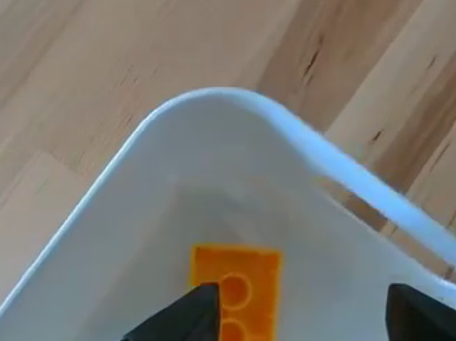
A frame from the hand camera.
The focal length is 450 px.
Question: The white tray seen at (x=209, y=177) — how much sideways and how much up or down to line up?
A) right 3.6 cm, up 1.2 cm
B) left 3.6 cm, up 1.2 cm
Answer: B

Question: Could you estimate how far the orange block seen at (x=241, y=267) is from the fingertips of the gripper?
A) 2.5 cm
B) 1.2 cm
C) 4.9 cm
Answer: C

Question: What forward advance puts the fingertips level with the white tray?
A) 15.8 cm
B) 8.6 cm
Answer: B

